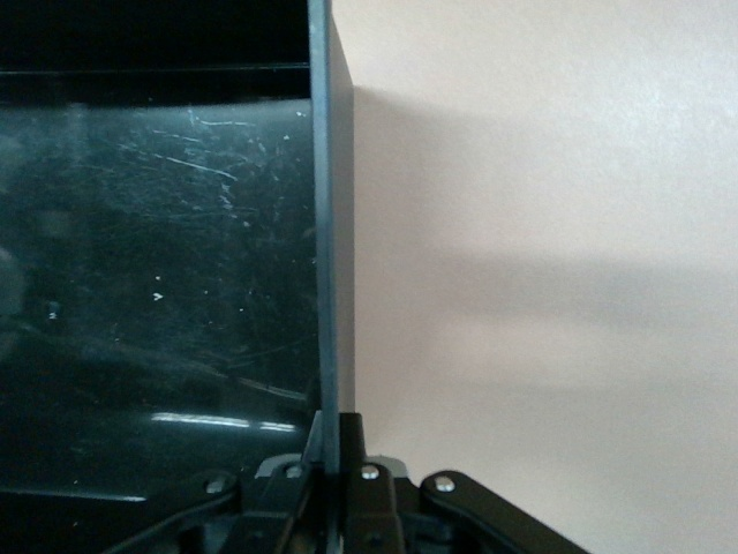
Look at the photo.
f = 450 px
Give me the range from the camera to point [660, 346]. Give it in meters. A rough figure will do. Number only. 0.23
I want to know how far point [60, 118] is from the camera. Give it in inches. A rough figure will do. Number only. 8
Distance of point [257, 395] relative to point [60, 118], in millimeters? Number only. 161
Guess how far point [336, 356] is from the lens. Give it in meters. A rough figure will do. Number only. 0.11
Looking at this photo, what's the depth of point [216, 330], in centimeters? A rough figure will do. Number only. 22
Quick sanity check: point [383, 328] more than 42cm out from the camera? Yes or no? no
